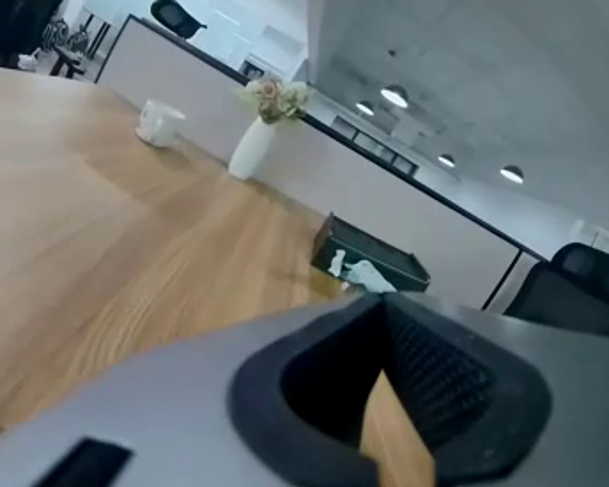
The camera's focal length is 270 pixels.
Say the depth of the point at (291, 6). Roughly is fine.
373 cm
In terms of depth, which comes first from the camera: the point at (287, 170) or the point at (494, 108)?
The point at (287, 170)
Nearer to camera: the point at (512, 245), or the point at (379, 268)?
The point at (379, 268)
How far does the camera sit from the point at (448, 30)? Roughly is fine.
267 cm
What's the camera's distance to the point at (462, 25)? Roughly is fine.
240 cm
